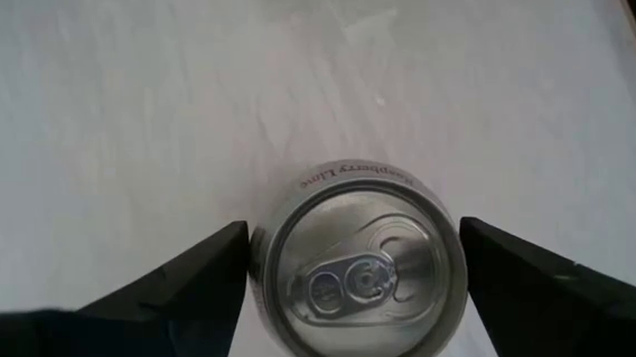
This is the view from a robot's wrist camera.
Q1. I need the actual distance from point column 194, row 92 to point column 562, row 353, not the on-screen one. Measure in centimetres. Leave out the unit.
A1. 19.4

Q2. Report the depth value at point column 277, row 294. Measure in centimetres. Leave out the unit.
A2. 8.6

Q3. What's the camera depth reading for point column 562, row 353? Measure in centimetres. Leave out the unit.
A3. 6.7

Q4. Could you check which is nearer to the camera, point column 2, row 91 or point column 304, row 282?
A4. point column 304, row 282

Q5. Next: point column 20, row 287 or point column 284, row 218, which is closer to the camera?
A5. point column 284, row 218

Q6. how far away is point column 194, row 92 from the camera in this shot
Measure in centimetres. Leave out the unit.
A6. 20.2

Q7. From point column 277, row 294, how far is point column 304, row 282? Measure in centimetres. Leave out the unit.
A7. 0.7

